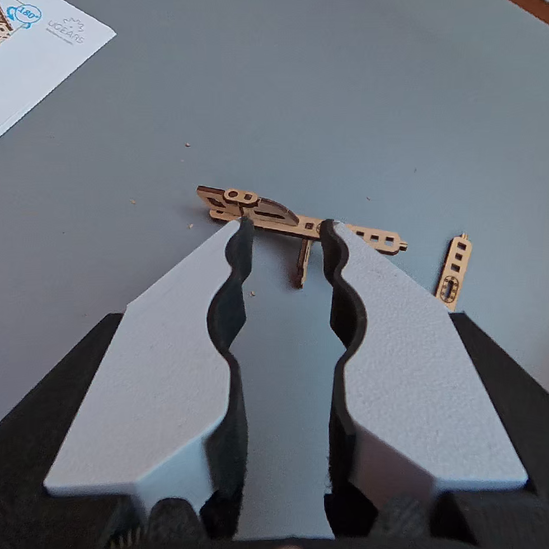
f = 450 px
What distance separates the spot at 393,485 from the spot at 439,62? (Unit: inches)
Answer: The distance of the spot at 393,485 from the spot at 439,62 is about 9.9 in.
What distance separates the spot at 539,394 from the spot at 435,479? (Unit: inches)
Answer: The distance of the spot at 539,394 from the spot at 435,479 is about 1.0 in.
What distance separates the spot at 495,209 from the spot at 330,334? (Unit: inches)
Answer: The distance of the spot at 495,209 from the spot at 330,334 is about 4.3 in.
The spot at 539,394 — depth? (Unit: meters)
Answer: The spot at 539,394 lies at roughly 0.075 m from the camera.
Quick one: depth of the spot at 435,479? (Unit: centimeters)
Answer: Measured from the camera, the spot at 435,479 is 6.3 cm away.
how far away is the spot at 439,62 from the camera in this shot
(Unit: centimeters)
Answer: The z-distance from the camera to the spot at 439,62 is 25.0 cm.
